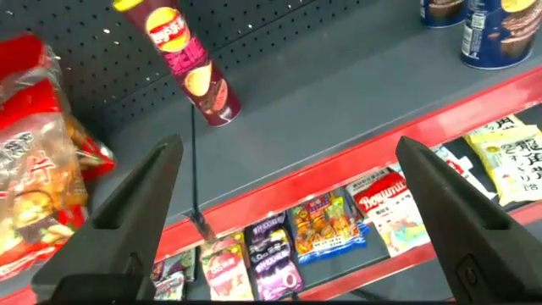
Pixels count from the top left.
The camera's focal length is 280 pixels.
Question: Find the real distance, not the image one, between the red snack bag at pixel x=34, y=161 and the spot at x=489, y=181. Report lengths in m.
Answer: About 0.869 m.

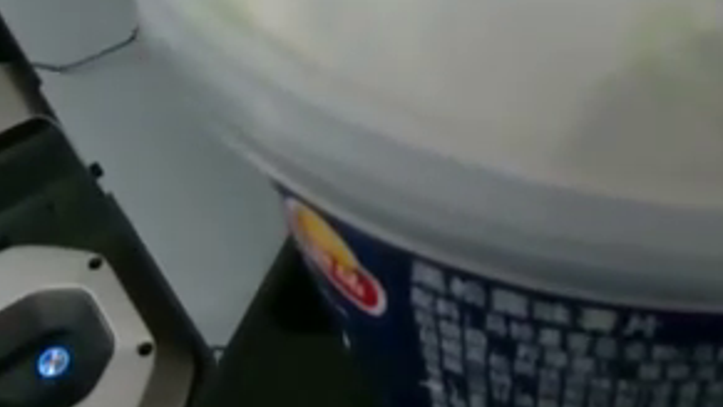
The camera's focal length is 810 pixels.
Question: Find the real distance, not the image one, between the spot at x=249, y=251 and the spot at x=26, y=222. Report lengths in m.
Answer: About 0.854 m.

